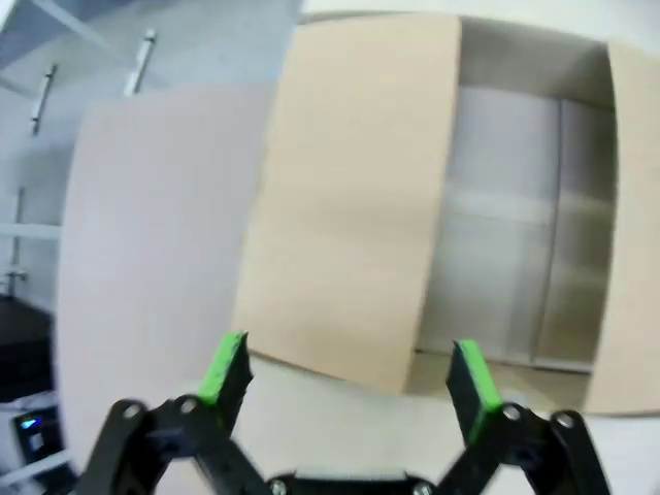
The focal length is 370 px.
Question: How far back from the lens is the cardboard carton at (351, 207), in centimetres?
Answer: ~20.5 centimetres

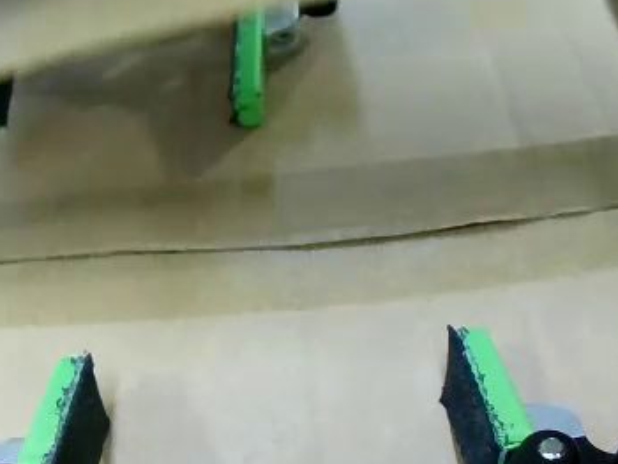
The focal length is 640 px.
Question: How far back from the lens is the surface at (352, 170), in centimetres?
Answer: ~19.2 centimetres

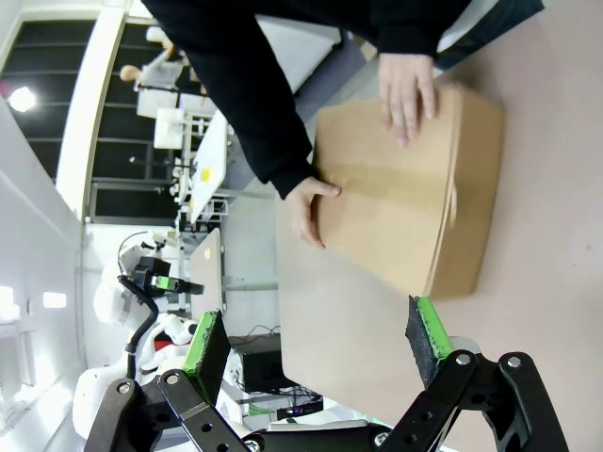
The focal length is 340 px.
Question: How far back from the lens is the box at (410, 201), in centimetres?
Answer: ~42.2 centimetres

